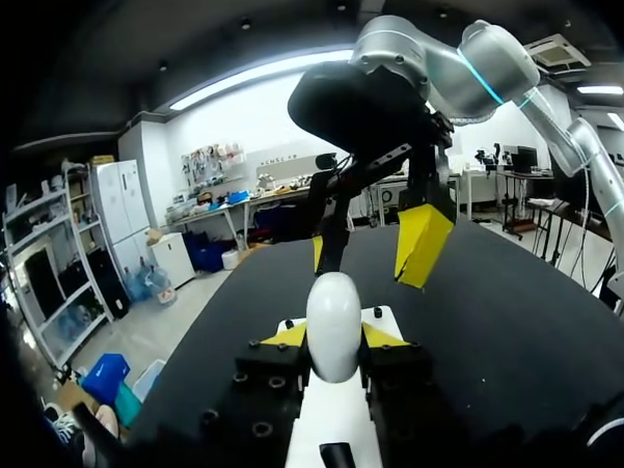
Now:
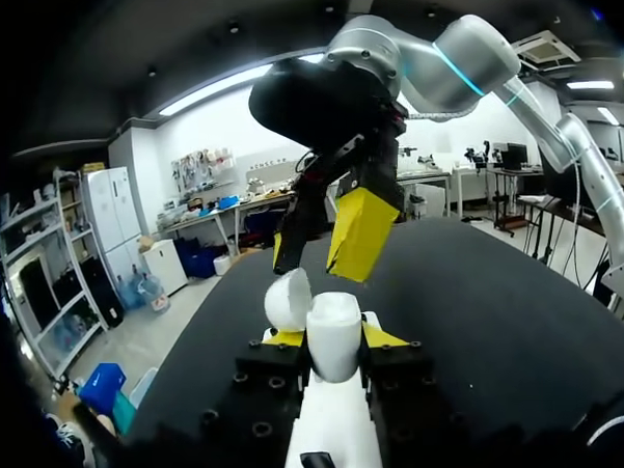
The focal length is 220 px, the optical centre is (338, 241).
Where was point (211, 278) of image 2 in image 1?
[219, 272]
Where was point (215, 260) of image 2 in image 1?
[223, 255]
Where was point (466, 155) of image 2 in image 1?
[477, 156]
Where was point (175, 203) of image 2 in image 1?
[185, 197]
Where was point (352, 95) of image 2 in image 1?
moved
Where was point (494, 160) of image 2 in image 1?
[504, 162]
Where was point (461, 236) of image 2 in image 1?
[473, 238]
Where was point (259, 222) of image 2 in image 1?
[268, 218]
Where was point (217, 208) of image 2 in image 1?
[227, 202]
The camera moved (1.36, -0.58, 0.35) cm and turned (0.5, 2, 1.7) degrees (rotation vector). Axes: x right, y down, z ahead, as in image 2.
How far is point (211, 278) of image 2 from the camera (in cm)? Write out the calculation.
Same point in image 1: (219, 272)
Lens distortion: too large to triangulate
Depth by eye ≈ 236.9 cm
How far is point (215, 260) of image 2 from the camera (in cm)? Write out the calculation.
Same point in image 1: (223, 255)
Lens distortion: too large to triangulate
Depth by eye ≈ 239.0 cm
